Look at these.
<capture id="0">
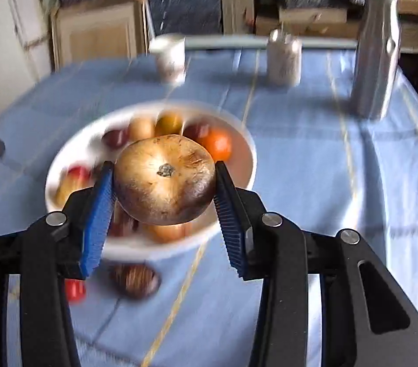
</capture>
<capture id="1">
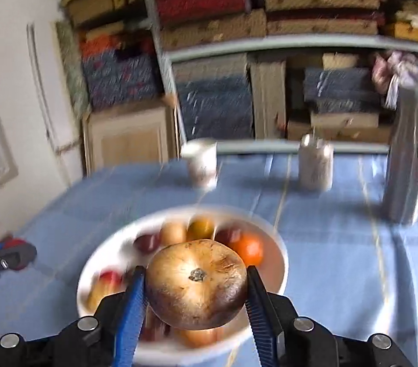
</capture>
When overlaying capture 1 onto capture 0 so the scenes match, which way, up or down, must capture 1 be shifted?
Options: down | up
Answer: up
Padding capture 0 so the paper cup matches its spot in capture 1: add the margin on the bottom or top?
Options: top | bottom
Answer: top
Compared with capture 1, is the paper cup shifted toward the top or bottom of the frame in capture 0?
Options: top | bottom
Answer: top
